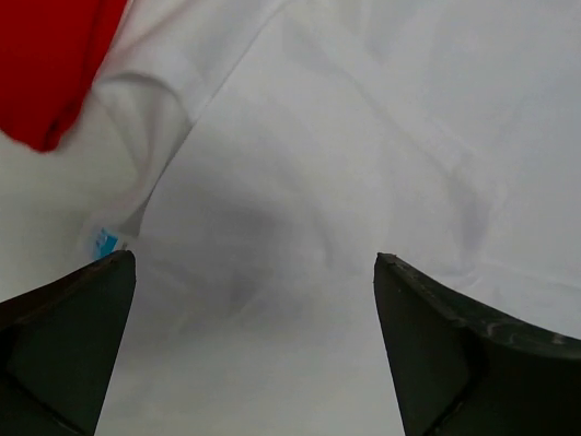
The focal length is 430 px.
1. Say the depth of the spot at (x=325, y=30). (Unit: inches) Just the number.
8.4
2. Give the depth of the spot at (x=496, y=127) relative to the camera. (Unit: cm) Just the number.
24.3
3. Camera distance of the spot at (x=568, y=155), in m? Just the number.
0.256
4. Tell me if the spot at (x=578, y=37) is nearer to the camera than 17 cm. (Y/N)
N
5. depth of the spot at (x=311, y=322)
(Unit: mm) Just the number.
252
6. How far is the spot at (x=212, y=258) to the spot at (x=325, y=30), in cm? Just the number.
13.1
